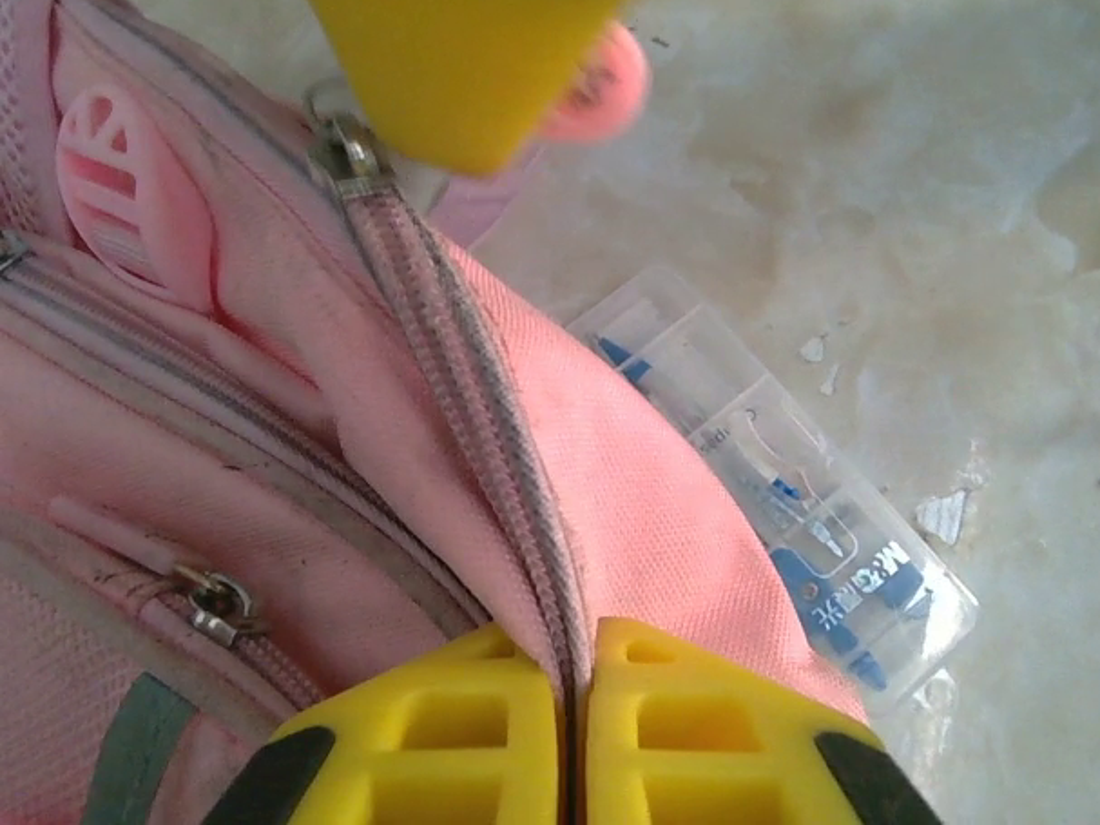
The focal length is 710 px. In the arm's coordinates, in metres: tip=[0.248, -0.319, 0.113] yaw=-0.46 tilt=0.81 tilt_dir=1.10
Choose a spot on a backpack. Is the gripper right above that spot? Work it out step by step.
Backpack: pixel (303, 452)
Spot straight below the gripper: (583, 652)
Gap right in the image ≈ -0.054 m
Gap up in the image ≈ 0.036 m
Image right, in the arm's axes = (cos(yaw), sin(yaw)) = (cos(-0.46), sin(-0.46)) = (0.896, -0.444)
Image up, in the arm's axes = (-sin(yaw), cos(yaw)) = (0.444, 0.896)
Move = gap right · image right + gap up · image up = -0.054 · (0.896, -0.444) + 0.036 · (0.444, 0.896) = (-0.032, 0.056) m
New position = tip + move = (0.248, -0.319) + (-0.032, 0.056) = (0.216, -0.263) m
Distance to move = √((-0.032)² + 0.056²) = 0.064 m
Lined up (within 0.02 m)? 0.064 ≥ 0.02, so no
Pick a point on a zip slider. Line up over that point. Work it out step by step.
Zip slider: pixel (223, 615)
Spot straight below the gripper: (583, 652)
Gap right in the image ≈ -0.069 m
Gap up in the image ≈ 0.006 m
Image right, in the arm's axes = (cos(yaw), sin(yaw)) = (cos(-0.46), sin(-0.46)) = (0.896, -0.444)
Image up, in the arm's axes = (-sin(yaw), cos(yaw)) = (0.444, 0.896)
Move = gap right · image right + gap up · image up = -0.069 · (0.896, -0.444) + 0.006 · (0.444, 0.896) = (-0.059, 0.036) m
New position = tip + move = (0.248, -0.319) + (-0.059, 0.036) = (0.189, -0.283) m
Distance to move = √((-0.059)² + 0.036²) = 0.069 m
Lined up to begin with (within 0.02 m)? 0.069 ≥ 0.02, so no
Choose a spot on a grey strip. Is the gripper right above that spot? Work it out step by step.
Grey strip: pixel (151, 720)
Spot straight below the gripper: (583, 652)
Gap right in the image ≈ -0.081 m
Gap up in the image ≈ -0.012 m
Image right, in the arm's axes = (cos(yaw), sin(yaw)) = (cos(-0.46), sin(-0.46)) = (0.896, -0.444)
Image up, in the arm's axes = (-sin(yaw), cos(yaw)) = (0.444, 0.896)
Move = gap right · image right + gap up · image up = -0.081 · (0.896, -0.444) + (-0.012) · (0.444, 0.896) = (-0.078, 0.025) m
New position = tip + move = (0.248, -0.319) + (-0.078, 0.025) = (0.170, -0.294) m
Distance to move = √((-0.078)² + 0.025²) = 0.082 m
Lined up (within 0.02 m)? 0.082 ≥ 0.02, so no
